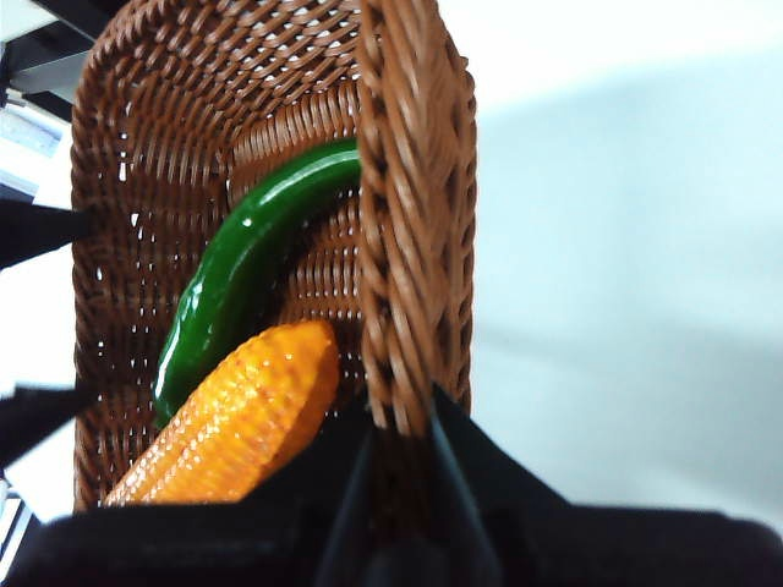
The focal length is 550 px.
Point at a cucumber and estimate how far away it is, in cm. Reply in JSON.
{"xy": [239, 275], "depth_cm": 20.7}
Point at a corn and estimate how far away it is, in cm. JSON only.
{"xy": [239, 422], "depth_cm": 16.2}
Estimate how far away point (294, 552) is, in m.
0.060
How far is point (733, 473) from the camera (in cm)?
23.4
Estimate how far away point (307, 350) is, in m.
0.173
